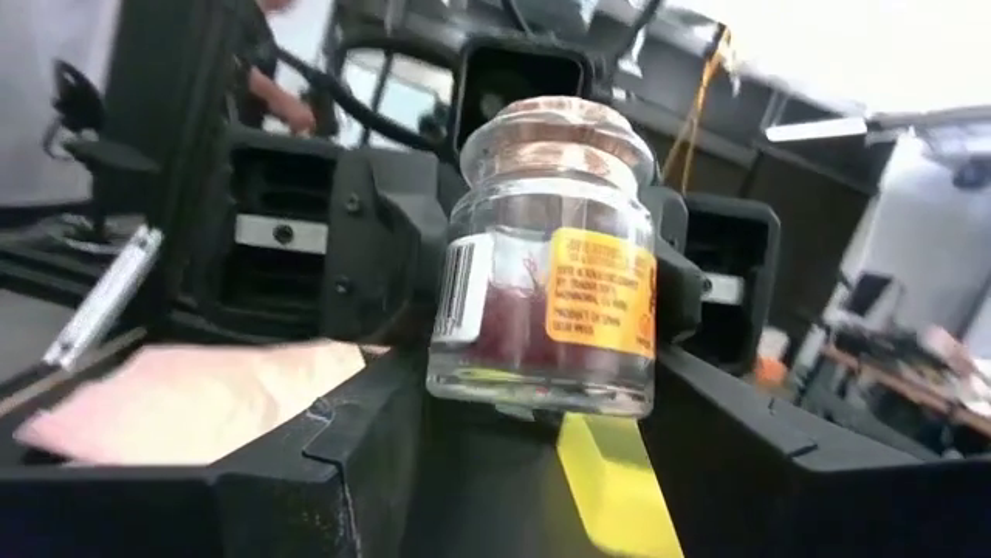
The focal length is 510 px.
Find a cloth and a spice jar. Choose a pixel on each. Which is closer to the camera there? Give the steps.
Cloth: pixel (191, 400), depth ≈ 41.4 cm
Spice jar: pixel (542, 341), depth ≈ 8.1 cm
Comparison: 8.1 < 41.4
Answer: spice jar
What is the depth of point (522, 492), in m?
0.49
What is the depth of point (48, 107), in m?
2.46
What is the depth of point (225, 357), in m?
0.49
